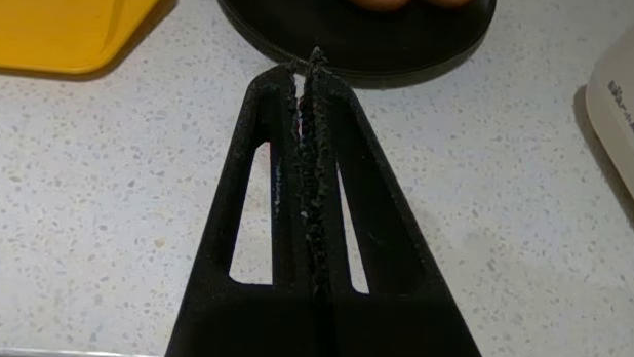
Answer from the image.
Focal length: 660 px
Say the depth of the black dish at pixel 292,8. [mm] 438
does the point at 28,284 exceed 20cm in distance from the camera yes
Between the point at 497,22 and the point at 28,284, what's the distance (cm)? 35.5
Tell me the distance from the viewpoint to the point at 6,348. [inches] 12.2
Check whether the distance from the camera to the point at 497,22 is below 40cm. no
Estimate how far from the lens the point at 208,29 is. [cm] 42.9
